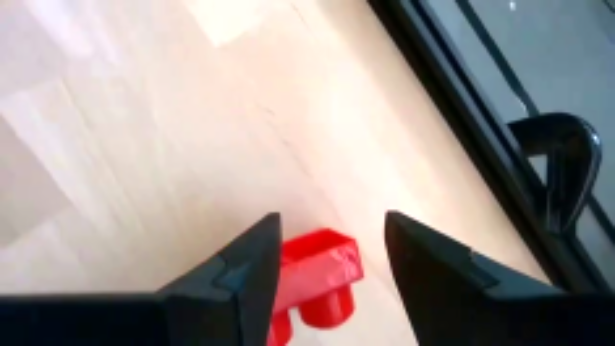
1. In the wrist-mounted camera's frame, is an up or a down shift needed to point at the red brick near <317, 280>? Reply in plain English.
Down, as the camera sees it.
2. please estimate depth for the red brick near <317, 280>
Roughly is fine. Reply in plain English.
That's 13 cm.
